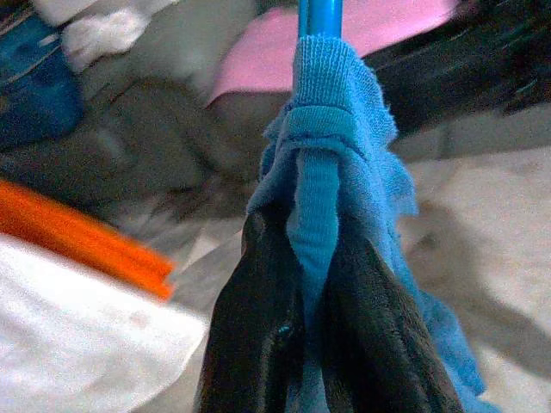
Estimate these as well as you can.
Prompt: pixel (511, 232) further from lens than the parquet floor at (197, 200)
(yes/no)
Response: I'd need a view that shows the parquet floor, and this one doesn't.

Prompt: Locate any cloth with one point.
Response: (331, 173)

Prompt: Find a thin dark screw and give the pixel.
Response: I don't see the thin dark screw anywhere in the frame.

